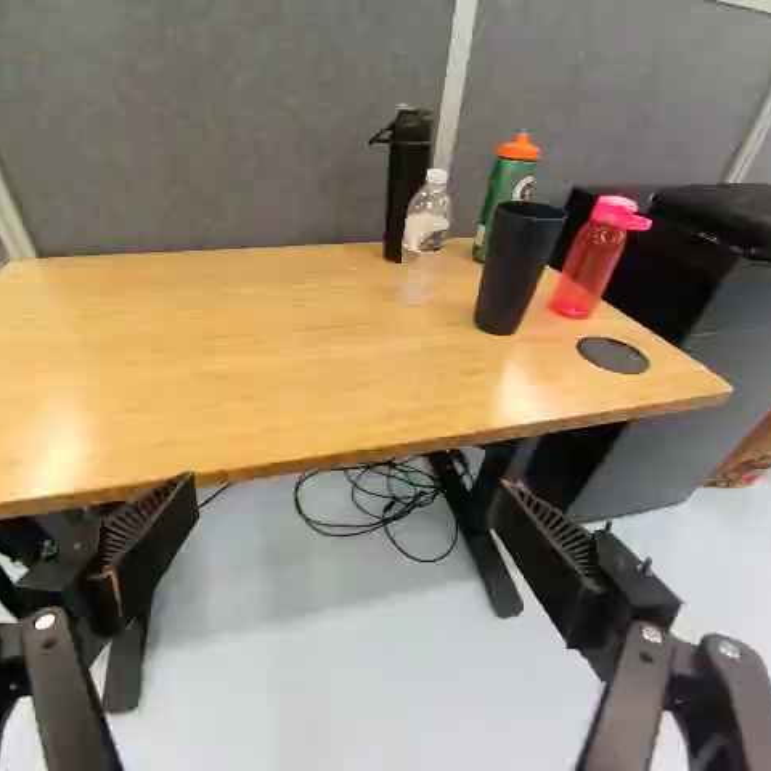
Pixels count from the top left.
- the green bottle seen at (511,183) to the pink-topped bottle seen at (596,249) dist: 22.0 cm
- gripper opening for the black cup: 7.5 cm
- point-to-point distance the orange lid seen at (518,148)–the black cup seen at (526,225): 29.1 cm
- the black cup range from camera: 45.7 cm
